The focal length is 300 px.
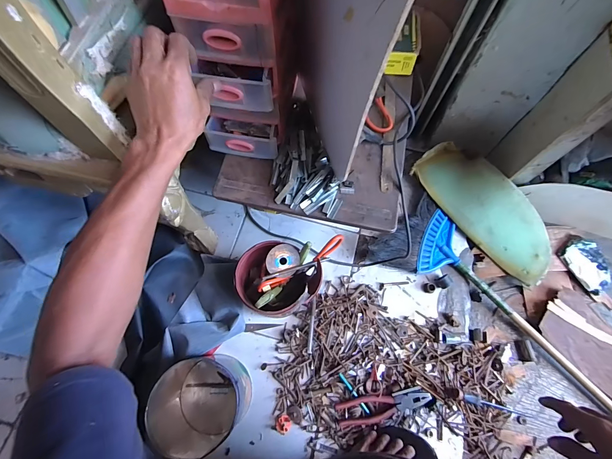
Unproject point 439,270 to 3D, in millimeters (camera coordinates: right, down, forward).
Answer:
(331, 101, 735)

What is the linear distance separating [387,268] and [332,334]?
8.25 inches

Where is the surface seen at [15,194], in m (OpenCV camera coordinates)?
(-0.613, -0.073, 0.627)

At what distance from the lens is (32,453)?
0.203m

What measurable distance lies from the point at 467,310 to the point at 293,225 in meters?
0.466

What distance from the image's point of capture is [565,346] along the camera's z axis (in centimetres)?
67.9

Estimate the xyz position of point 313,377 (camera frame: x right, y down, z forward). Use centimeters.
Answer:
(1.7, 31.6, 63.3)

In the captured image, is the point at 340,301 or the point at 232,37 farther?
the point at 340,301

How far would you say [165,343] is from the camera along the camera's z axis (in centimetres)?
60.0

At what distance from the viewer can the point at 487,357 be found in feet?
2.190

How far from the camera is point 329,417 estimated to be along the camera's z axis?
607 millimetres

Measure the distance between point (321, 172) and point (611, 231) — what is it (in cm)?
80.7

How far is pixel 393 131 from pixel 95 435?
23.14 inches

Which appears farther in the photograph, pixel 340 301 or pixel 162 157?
pixel 340 301

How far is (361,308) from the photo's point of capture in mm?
684

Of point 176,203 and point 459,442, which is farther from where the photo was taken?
point 459,442

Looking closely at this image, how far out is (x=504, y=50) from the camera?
57.9cm

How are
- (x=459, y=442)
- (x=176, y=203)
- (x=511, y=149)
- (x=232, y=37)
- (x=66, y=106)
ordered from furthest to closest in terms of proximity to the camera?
1. (x=511, y=149)
2. (x=459, y=442)
3. (x=176, y=203)
4. (x=232, y=37)
5. (x=66, y=106)

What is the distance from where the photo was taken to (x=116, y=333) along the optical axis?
11.88 inches

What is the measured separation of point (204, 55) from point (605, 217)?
0.958 meters

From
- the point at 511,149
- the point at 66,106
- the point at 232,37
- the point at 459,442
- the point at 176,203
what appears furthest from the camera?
the point at 511,149

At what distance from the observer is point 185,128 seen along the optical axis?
0.343m

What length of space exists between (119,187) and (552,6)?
0.719m
